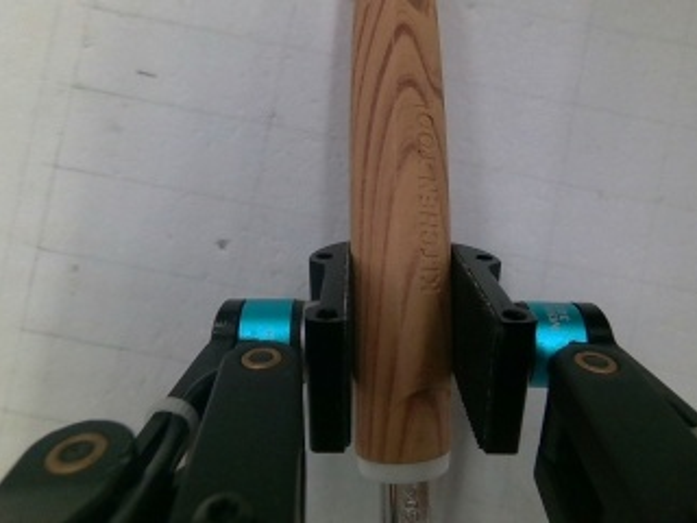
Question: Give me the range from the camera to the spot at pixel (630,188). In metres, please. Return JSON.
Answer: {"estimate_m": 0.112}

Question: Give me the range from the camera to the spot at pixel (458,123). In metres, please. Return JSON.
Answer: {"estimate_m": 0.112}

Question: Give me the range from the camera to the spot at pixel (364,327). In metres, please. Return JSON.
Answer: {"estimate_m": 0.083}

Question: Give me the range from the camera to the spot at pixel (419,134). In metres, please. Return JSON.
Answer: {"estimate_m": 0.085}

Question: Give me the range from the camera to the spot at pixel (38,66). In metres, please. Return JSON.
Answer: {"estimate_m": 0.112}

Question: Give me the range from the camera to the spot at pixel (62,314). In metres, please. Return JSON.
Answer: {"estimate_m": 0.111}

